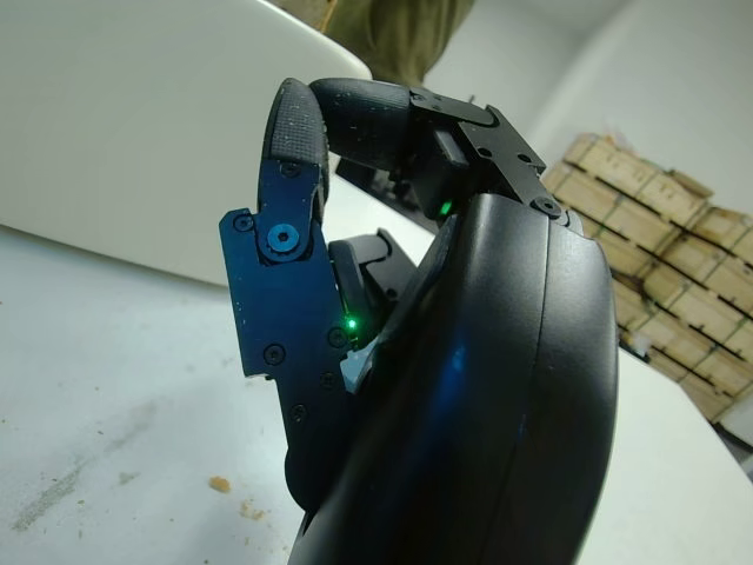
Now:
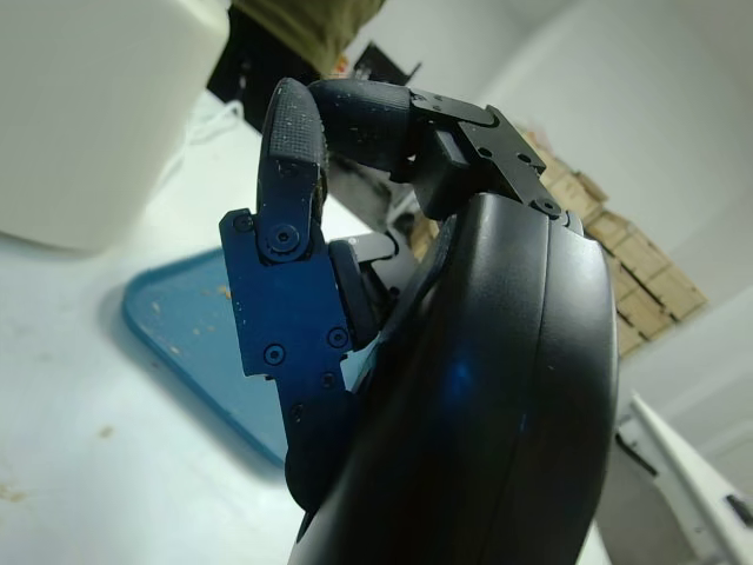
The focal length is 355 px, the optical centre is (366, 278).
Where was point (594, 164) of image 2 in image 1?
[688, 158]
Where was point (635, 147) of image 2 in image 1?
[732, 133]
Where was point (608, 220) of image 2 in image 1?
[720, 217]
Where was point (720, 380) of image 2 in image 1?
out of view
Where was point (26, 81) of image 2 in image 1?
[225, 147]
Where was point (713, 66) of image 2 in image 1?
out of view
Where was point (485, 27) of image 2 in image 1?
[535, 49]
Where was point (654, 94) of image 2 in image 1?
[740, 75]
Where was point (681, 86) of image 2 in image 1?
out of view
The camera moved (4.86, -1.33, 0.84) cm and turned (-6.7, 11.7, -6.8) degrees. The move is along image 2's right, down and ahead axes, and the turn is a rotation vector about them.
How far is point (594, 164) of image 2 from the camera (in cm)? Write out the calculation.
In image 1: (688, 158)
Lens distortion: small
With the camera's turn undone = (688, 158) rotated by (6.7, -11.7, 6.8) degrees = (596, 163)
Shift in x = 596 - 594 = 2 px, too small to triangulate
Estimated depth ≈ 258.7 cm
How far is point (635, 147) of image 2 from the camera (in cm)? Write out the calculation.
In image 1: (732, 133)
Lens distortion: too large to triangulate
Estimated depth ≈ 251.3 cm
